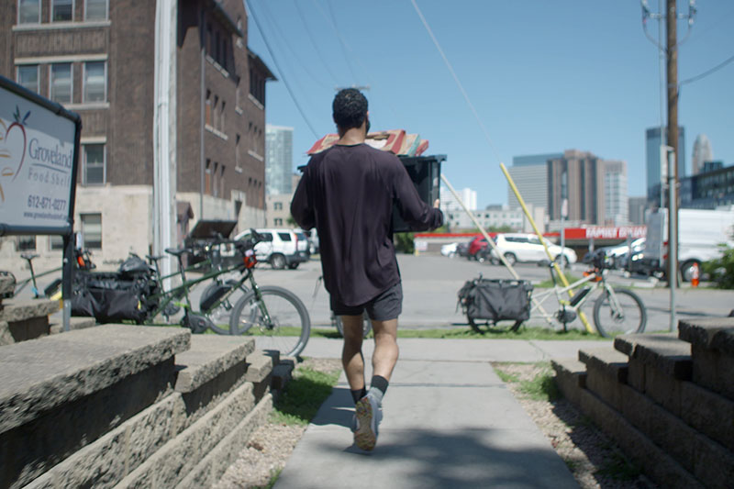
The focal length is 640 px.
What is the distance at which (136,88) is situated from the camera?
26750 millimetres

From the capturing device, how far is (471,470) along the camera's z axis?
127 inches

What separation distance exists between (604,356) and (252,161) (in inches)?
1462

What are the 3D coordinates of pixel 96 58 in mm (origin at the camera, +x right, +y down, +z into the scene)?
(-11266, -7766, 26750)

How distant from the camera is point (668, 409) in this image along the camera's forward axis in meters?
2.91

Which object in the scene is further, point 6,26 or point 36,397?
point 6,26

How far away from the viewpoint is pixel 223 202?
33688 millimetres

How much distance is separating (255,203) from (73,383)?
3918 cm

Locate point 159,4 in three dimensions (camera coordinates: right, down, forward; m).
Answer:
(-2.82, -3.26, 8.70)

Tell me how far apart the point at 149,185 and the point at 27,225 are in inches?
982

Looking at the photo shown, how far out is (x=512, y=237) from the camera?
39719mm

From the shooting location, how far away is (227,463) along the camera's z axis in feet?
10.6

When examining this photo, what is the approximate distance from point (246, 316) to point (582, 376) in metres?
3.24

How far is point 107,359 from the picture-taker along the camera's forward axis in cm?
213

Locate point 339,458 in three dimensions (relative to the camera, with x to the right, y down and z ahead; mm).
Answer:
(-148, 1134, 3402)

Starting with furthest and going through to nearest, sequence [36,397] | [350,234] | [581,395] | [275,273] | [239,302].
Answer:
1. [275,273]
2. [239,302]
3. [581,395]
4. [350,234]
5. [36,397]

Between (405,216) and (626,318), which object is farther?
(626,318)

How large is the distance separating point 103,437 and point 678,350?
2564mm

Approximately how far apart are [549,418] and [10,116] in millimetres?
3662

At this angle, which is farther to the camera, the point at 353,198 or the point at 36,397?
the point at 353,198

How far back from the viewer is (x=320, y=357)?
248 inches

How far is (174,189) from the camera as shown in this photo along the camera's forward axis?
908cm

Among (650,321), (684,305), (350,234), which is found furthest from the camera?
(684,305)
